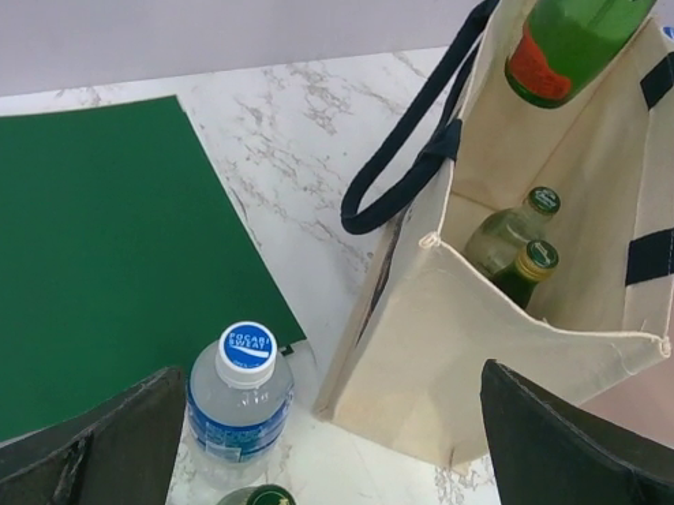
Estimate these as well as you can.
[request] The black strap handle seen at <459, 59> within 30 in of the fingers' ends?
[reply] yes
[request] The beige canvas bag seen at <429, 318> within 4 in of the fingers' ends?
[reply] no
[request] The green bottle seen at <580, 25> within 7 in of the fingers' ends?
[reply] no
